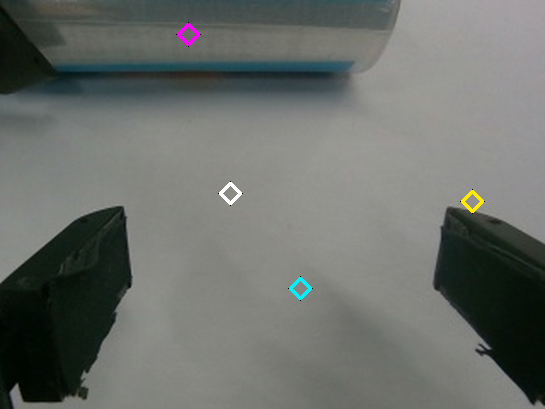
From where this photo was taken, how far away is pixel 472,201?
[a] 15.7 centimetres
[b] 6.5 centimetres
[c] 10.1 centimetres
a
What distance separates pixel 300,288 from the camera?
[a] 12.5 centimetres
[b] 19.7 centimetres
a
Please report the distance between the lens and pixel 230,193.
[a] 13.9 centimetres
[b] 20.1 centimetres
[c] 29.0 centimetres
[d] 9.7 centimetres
a
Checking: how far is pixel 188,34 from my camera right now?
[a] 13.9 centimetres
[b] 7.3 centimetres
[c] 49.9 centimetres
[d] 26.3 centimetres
a
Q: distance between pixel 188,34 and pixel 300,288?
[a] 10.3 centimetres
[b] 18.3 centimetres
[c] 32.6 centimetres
a
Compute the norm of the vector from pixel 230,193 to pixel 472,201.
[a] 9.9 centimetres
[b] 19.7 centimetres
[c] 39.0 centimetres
a
